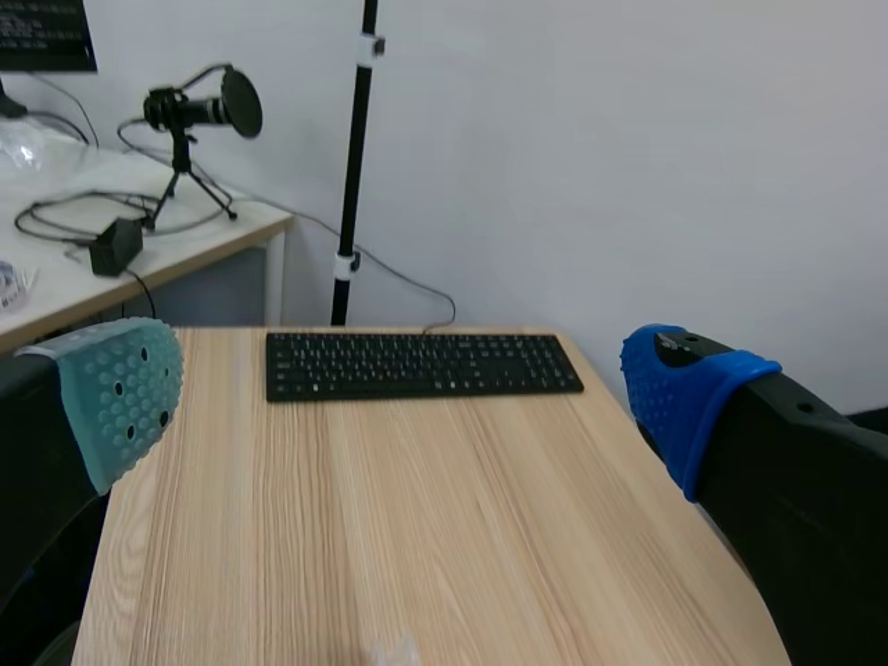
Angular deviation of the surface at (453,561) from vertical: 90 deg
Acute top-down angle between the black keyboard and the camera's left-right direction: 14 deg
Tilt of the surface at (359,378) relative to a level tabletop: 6 deg
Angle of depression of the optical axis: 35 deg
